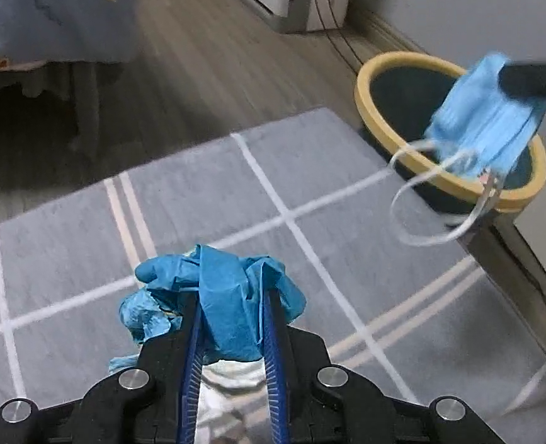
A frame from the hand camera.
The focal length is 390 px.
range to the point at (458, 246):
13.0 in
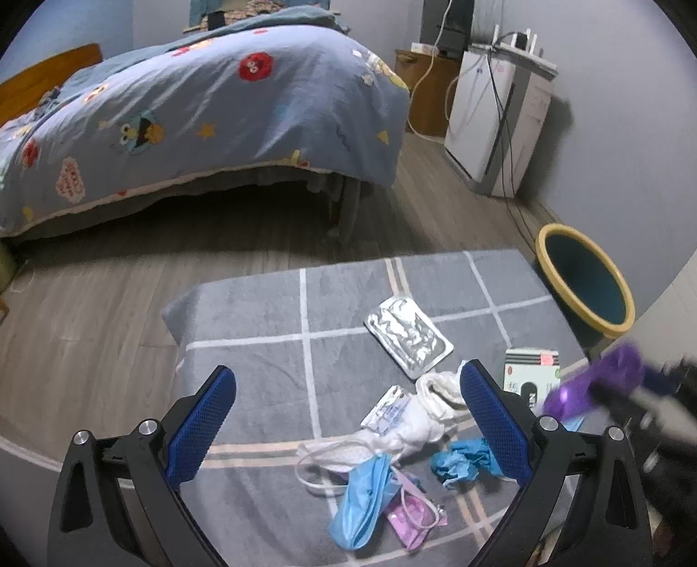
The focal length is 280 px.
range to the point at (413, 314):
12.8 in
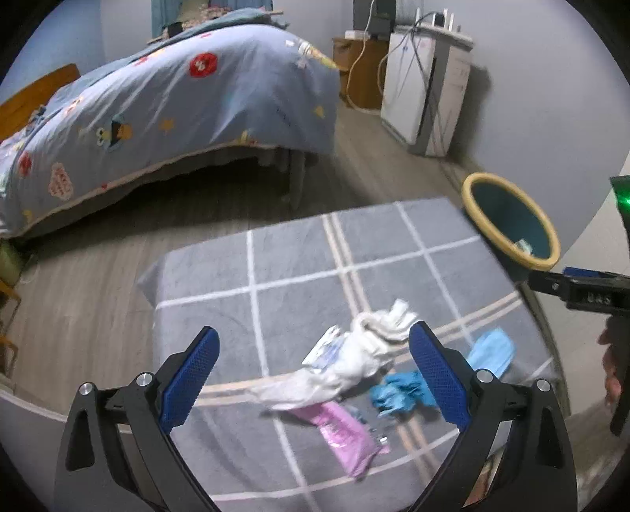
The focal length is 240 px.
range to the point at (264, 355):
9.8 in
